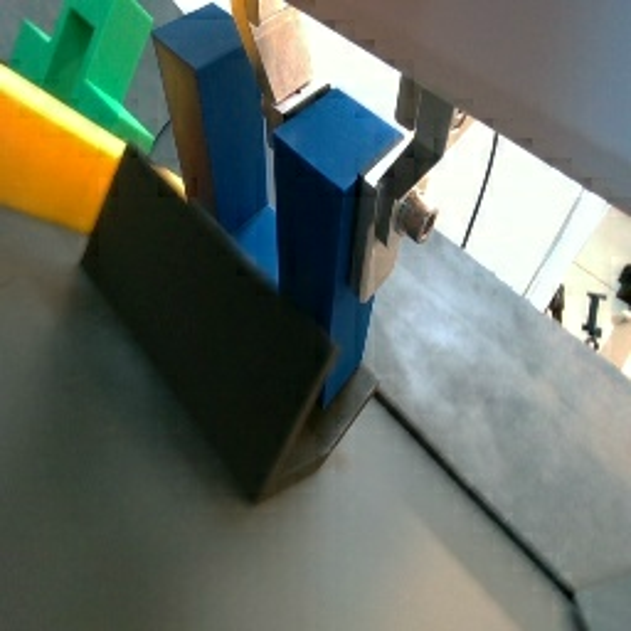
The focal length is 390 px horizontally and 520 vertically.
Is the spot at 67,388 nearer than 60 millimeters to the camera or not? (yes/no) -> no
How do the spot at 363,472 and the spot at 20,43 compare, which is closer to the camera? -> the spot at 363,472
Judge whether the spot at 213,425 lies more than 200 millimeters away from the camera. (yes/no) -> no
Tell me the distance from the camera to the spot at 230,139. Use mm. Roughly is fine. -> 160 millimeters
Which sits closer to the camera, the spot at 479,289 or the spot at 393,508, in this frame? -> the spot at 393,508
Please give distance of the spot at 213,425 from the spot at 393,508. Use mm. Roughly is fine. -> 109 millimeters
